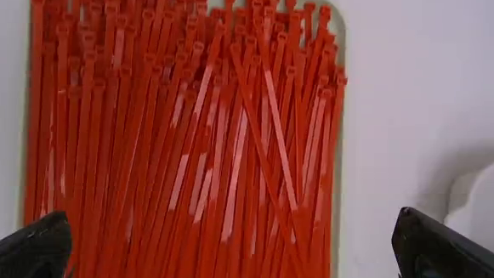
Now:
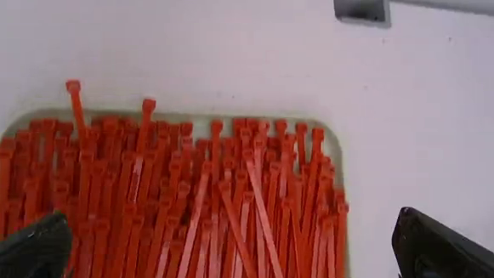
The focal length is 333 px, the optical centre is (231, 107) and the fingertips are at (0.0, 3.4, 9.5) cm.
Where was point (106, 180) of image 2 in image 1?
[129, 32]
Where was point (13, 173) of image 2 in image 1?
[46, 20]
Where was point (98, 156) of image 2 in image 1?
[121, 10]
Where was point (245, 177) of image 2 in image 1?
[254, 42]
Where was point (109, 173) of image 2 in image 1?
[131, 27]
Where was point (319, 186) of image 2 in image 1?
[321, 60]
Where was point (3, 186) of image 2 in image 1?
[38, 29]
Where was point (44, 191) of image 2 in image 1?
[74, 38]
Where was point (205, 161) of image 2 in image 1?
[218, 24]
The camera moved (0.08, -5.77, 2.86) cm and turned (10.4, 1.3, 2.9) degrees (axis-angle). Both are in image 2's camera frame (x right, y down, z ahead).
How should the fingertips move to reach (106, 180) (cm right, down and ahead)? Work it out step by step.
Match in image 1: (129, 32)
Lens distortion: small
Without the rotation = (129, 32) rotated by (-10.4, -1.3, -2.9) degrees = (121, 99)
Disparity in y = 99 - 180 = -81 px
Pixels from centre = 99 - 107 = -8 px
Depth = (focal length × move down - pixels from centre × move ahead) / disparity = (333 × (-5.77) - (-8) × 2.86) / (-81) = (-1921.41 - (-22.88)) / (-81) = -1898.53 / (-81) = 23.4 cm
Right of the camera = (x - centre x) × depth / focal length = (106 - 231) × 23.4 / 333 = -8.8 cm
Down from the camera = (y - centre y) × depth / focal length = (180 - 107) × 23.4 / 333 = 5.1 cm
From the fingertips = (right, down, depth) - fingertips = (-8.8, 5.1, 23.4) - (0.0, 3.4, 9.5) = (-8.8, 1.7, 13.9) cm
Between the fingers? no
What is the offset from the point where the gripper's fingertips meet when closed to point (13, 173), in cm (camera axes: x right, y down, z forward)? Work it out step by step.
Match in image 1: (46, 20)
Lens distortion: small
Without the rotation = (46, 20) rotated by (-10.4, -1.3, -2.9) degrees = (39, 91)
Disparity in y = 91 - 173 = -82 px
Pixels from centre = 91 - 107 = -16 px
Depth = (focal length × move down - pixels from centre × move ahead) / disparity = (333 × (-5.77) - (-16) × 2.86) / (-82) = (-1921.41 - (-45.76)) / (-82) = -1875.65 / (-82) = 22.9 cm
Right of the camera ≈ -15.3 cm
Down from the camera ≈ 4.6 cm
From the fingertips = (right, down, depth) - fingertips = (-15.3, 4.6, 22.9) - (0.0, 3.4, 9.5) = (-15.3, 1.2, 13.4) cm
Between the fingers? no
